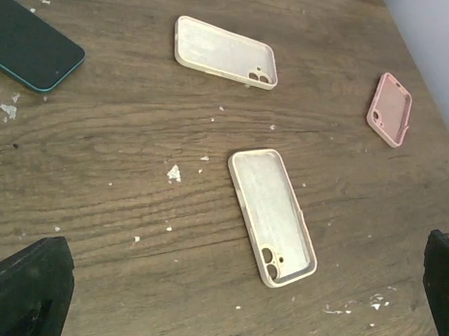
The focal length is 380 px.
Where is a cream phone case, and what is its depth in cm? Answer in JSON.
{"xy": [278, 235], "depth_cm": 43.0}
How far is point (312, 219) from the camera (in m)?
0.469
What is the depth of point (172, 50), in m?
0.473
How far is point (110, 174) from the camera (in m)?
0.361
